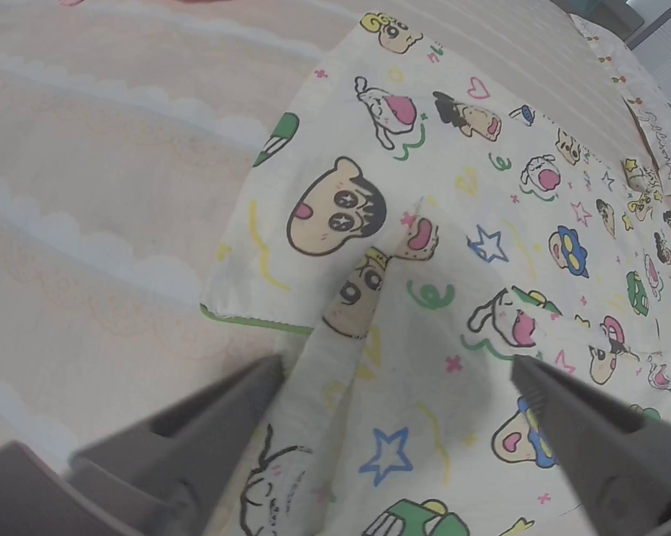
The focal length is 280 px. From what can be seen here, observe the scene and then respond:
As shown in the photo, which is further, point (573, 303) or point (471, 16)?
point (471, 16)

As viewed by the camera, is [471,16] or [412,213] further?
[471,16]

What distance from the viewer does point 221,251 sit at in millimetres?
112

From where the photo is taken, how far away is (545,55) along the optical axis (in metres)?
0.275

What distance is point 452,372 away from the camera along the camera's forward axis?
0.373 feet

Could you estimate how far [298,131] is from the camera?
0.424ft

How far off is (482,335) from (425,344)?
0.103ft

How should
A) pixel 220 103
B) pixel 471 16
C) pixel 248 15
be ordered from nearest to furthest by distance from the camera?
pixel 220 103 → pixel 248 15 → pixel 471 16

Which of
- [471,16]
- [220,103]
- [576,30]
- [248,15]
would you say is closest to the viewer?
[220,103]

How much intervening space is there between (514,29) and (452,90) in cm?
32.4

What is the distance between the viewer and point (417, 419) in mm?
106

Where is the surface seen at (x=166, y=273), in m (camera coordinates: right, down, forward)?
(-0.068, 0.004, 0.106)

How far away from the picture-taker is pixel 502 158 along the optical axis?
162mm

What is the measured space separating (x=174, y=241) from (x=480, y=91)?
0.761 feet

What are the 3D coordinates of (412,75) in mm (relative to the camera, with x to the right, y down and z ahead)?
(48, -132, 156)

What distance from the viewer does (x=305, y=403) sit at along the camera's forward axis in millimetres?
100

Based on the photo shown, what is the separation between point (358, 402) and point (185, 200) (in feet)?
0.355

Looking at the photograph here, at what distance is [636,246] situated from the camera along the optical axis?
0.609 feet

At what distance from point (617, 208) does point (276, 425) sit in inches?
13.77

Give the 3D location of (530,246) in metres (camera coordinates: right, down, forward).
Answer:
(0.124, -0.010, 0.149)

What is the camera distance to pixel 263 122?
0.427 feet

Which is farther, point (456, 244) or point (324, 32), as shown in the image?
point (324, 32)
